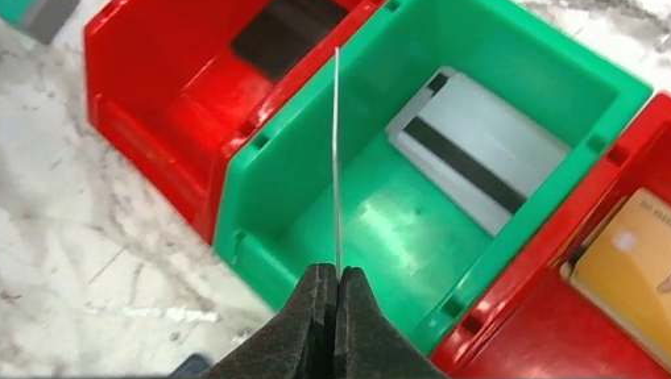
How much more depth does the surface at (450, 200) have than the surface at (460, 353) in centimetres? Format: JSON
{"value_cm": 9.9}

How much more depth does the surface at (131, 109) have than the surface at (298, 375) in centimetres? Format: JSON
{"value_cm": 27.1}

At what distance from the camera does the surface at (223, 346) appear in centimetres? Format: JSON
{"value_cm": 31.3}

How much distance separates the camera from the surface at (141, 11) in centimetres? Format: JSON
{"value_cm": 31.4}

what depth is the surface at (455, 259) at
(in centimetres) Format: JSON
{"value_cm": 29.8}

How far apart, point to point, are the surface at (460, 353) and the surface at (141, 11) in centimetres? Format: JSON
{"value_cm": 24.1}

